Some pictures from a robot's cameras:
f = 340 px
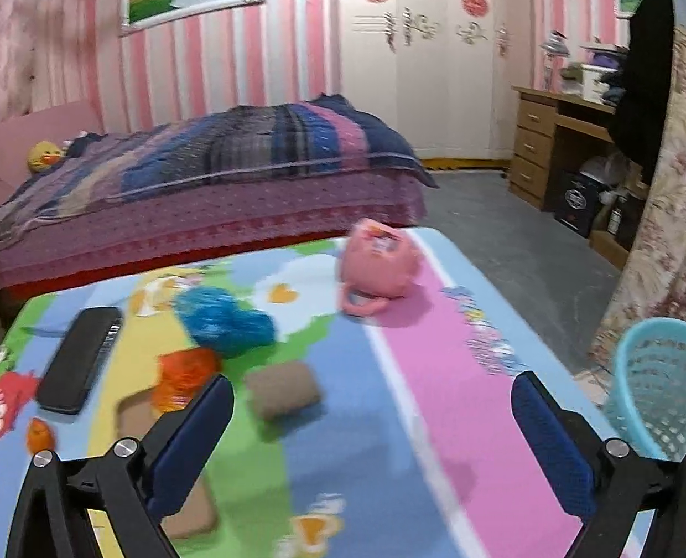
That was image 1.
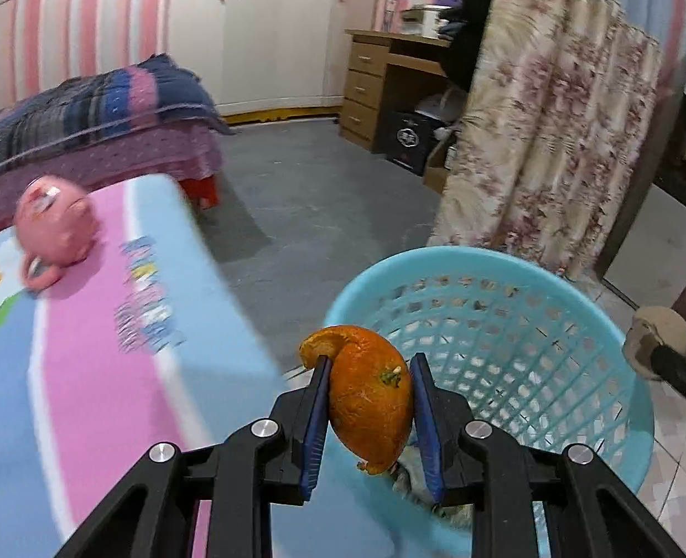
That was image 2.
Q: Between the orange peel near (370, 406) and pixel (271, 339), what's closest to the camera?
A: the orange peel near (370, 406)
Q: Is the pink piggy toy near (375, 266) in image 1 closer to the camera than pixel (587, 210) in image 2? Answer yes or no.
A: yes
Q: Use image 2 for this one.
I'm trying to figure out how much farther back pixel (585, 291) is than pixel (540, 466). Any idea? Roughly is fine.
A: about 41 inches
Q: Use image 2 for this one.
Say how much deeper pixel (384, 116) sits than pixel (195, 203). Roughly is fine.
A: about 29 inches
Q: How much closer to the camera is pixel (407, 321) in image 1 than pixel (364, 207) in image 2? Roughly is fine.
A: 42 inches
